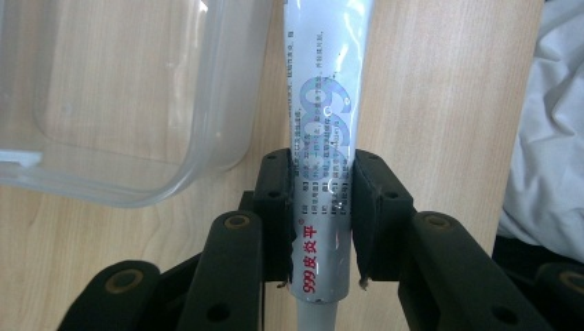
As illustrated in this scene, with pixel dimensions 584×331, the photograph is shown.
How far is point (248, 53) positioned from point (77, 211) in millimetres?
185

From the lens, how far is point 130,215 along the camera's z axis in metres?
0.234

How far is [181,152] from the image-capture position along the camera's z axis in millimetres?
226

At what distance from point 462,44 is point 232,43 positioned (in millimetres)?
159

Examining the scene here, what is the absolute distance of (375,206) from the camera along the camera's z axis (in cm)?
7.7

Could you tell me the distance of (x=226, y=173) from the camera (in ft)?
0.732

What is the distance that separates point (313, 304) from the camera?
0.099 meters

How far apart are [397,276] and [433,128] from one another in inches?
6.04

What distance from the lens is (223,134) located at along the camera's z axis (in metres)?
0.221

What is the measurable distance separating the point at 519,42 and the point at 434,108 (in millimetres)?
68

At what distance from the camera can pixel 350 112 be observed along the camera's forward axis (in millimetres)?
91

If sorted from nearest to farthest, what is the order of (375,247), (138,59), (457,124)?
(375,247) < (457,124) < (138,59)

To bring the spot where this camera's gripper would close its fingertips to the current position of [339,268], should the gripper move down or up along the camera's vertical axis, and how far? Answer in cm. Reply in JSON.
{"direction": "down", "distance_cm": 2.6}

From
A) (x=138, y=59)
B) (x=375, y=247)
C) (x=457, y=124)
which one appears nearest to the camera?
(x=375, y=247)

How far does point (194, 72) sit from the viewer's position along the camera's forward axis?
0.724ft

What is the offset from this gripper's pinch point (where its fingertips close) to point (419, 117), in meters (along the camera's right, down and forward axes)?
(0.078, -0.041, 0.093)

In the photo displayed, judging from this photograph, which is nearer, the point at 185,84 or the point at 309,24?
the point at 309,24

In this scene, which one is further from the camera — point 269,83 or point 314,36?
point 269,83

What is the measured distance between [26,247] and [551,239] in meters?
0.430

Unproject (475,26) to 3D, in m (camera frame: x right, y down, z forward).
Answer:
(0.123, -0.093, 0.199)

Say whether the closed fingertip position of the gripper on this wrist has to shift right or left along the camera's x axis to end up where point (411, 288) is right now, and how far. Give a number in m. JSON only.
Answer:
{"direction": "right", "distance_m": 0.019}

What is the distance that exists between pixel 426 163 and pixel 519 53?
0.307ft

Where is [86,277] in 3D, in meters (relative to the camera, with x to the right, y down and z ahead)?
(-0.168, 0.091, 0.241)

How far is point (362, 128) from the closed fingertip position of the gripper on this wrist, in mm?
111

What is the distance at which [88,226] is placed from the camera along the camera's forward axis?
23.8cm

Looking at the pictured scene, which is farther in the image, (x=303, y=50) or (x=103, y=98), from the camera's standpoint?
(x=103, y=98)

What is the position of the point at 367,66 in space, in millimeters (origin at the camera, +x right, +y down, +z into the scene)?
(52, -69, 208)
